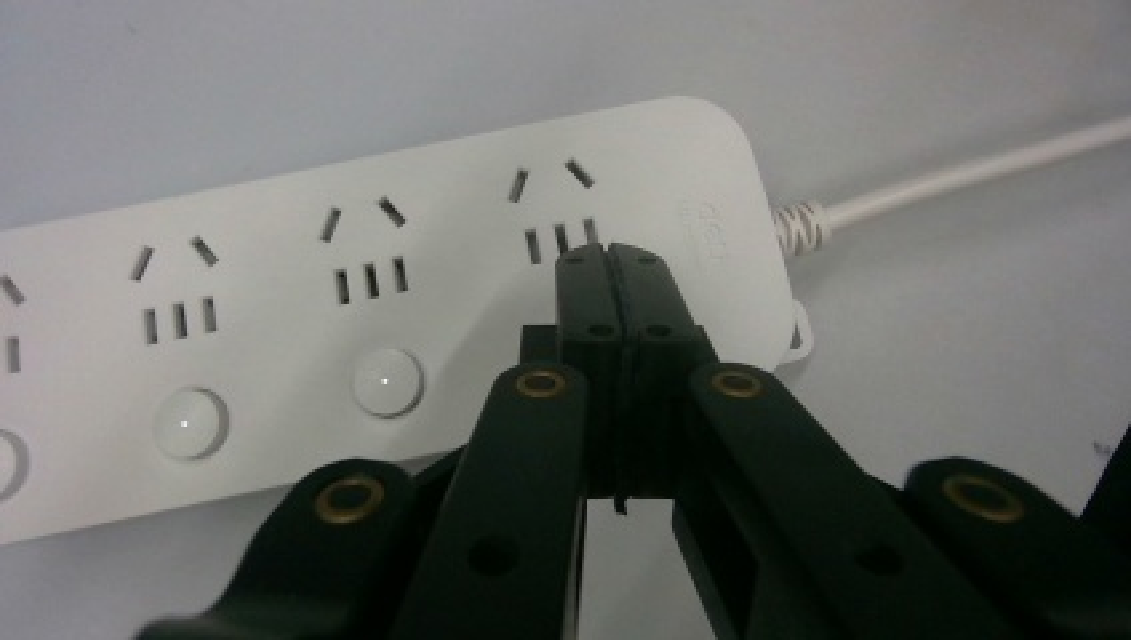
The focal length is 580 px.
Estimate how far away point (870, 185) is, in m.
0.159
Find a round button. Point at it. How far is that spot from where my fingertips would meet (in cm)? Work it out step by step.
Where the fingertips would meet: at (591, 295), depth ≈ 10.8 cm
Round button: at (388, 372), depth ≈ 12.1 cm
Forward = object depth - fingertip depth = 12.1 - 10.8 = 1.3 cm
Right of the fingertips ≈ -4.2 cm
Down from the fingertips ≈ 1.5 cm
Straight-line distance = √(forward² + right² + down²) = √(1.3² + (-4.2)² + 1.5²) = 4.6 cm
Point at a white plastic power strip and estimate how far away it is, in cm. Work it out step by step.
Position in the image: (260, 329)
Edges: (344, 163), (404, 458)
Span in the image = √((404 - 344)² + (458 - 163)²) = 301 px
Physical span ≈ 6.6 cm
Distance from the camera = focal length × physical span / span in the image = 580 × 6.6 / 301 = 12.7 cm
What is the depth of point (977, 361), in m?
0.151
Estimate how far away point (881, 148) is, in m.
0.161
